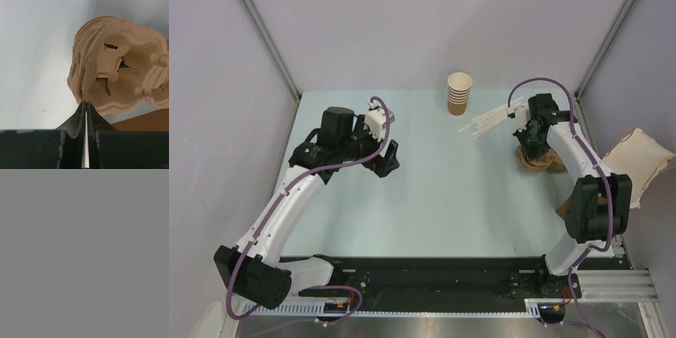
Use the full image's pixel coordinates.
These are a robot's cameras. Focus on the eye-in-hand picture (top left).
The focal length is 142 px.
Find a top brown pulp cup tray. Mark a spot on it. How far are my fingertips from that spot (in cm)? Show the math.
Where the fingertips would meet: pixel (86, 103), depth ≈ 14.9 cm
Top brown pulp cup tray: pixel (125, 69), depth ≈ 21.5 cm
Ahead = object depth - fingertip depth = 21.5 - 14.9 = 6.6 cm
Right of the fingertips ≈ 5.9 cm
Down from the fingertips ≈ -4.5 cm
Straight-line distance = √(ahead² + right² + down²) = √(6.6² + 5.9² + (-4.5)²) = 9.9 cm
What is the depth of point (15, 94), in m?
0.25
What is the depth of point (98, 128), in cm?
8.0
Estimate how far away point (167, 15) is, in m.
0.22
